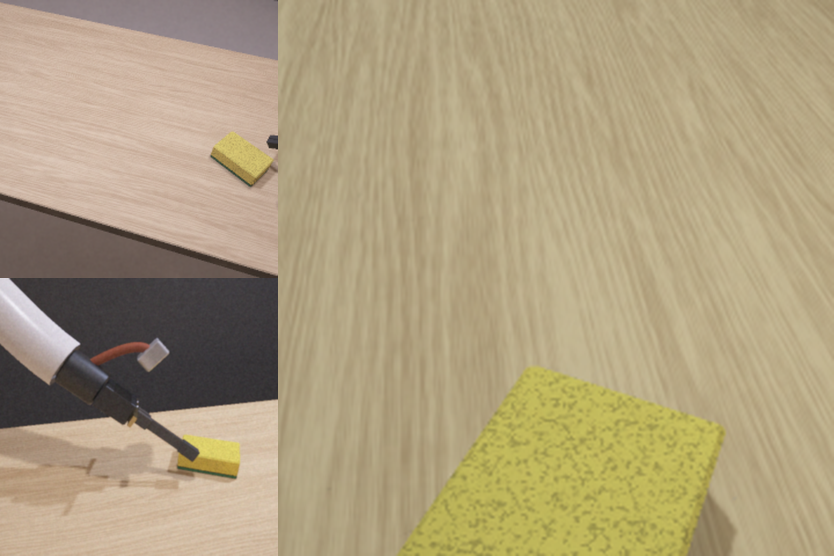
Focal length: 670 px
depth of the surface at (316, 135)
In mm, please.
380 mm.
From the camera's point of view, which is nearer: the surface at (576, 543) or the surface at (420, 483)?
The surface at (576, 543).
what is distance of the surface at (498, 73) to the camera
In mm, please.
459 mm.
I want to know how far the surface at (816, 432) is from the camera. In mm, please.
235 mm.
Tell me how far into the scene the surface at (418, 476) sits, measured from the camera. In mm, please.
219 mm.
How far from the surface at (816, 432) is the surface at (498, 73), in mm?
313 mm.
